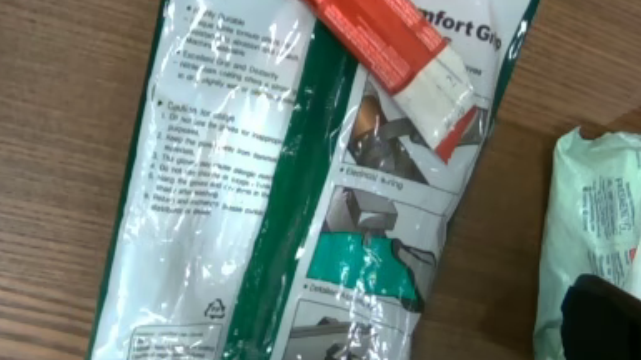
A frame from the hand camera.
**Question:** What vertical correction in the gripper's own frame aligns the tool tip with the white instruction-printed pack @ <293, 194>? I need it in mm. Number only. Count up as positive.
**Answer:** -41

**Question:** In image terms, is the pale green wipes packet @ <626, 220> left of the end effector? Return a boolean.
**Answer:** false

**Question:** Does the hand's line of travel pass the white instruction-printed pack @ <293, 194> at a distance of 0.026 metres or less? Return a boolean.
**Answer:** false

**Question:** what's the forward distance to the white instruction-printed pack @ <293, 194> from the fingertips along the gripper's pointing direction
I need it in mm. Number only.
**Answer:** 96

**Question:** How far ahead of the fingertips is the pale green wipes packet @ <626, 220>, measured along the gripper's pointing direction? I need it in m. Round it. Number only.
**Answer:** 0.10

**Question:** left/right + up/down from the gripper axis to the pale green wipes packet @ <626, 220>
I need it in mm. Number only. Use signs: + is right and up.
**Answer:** [133, -54]

